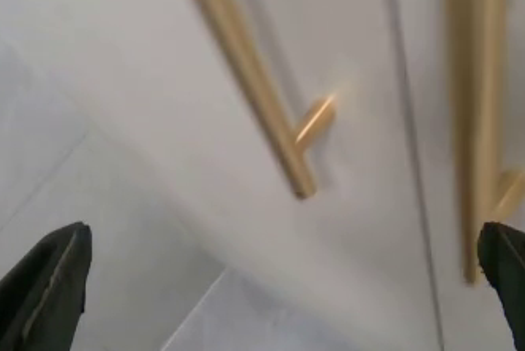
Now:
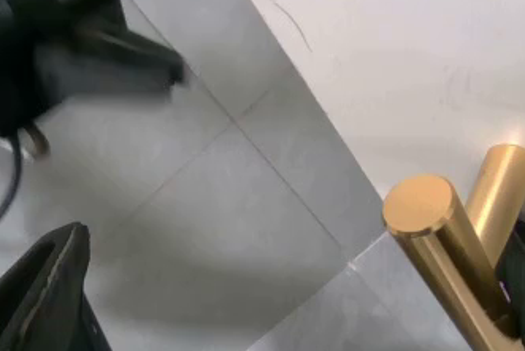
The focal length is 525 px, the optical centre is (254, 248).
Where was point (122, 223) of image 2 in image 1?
out of view
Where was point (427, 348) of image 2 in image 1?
out of view
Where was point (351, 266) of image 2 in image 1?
out of view
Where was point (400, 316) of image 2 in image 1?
out of view
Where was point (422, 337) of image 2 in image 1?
out of view
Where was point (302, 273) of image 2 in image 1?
out of view
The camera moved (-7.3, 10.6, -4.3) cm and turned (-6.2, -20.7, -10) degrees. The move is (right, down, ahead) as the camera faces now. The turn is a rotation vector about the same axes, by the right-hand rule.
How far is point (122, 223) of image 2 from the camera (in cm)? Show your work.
Match in image 1: out of view, so can't triangulate
Depth by eye: about 84.5 cm
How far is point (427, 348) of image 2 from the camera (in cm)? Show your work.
Match in image 1: out of view, so can't triangulate
Depth by eye: about 102.4 cm
